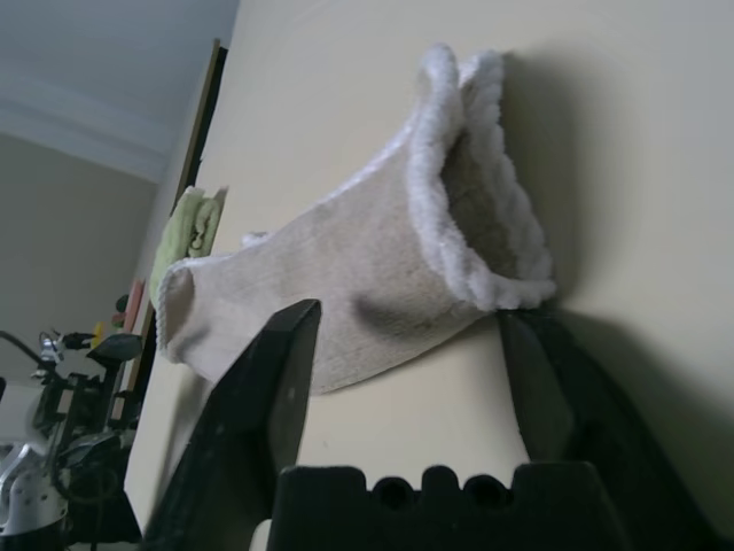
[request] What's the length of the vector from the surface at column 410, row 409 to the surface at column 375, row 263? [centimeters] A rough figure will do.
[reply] roughly 6 centimeters
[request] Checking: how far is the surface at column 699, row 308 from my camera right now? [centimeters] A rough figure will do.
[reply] Maybe 10 centimeters.
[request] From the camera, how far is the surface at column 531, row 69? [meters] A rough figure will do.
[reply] That's 0.16 meters.
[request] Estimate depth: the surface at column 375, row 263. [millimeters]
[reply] That's 153 millimeters.
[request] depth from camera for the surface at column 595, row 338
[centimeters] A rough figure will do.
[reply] Around 11 centimeters.
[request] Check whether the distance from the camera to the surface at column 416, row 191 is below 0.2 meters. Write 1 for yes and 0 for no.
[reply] 1
